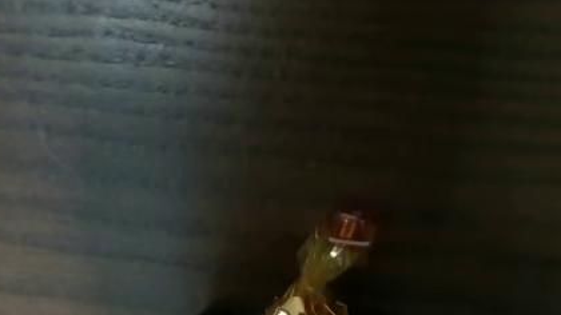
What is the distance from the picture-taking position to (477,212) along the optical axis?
84 millimetres

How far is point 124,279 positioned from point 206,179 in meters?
0.03

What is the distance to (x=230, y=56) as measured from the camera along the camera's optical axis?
0.08 m

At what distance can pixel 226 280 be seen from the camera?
0.299ft

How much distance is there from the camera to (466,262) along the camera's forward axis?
8.7 centimetres

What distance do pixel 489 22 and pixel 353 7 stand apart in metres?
0.02

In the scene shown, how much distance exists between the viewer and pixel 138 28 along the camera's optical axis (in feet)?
0.25

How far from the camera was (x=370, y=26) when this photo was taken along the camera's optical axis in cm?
7.4

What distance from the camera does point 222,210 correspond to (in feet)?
0.28

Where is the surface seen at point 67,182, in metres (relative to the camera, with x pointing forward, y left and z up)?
(0.086, 0.041, -0.005)

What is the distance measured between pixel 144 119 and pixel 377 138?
4.3cm

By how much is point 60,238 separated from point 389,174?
0.220ft

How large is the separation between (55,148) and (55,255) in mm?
23

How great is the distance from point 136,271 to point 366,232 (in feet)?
0.16

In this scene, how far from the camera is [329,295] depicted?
0.08m

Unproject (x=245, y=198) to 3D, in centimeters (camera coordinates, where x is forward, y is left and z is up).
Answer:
(8.5, 0.7, -0.8)

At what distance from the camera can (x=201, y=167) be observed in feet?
0.28

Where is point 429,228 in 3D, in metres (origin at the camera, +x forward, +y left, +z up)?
(0.085, -0.030, -0.014)
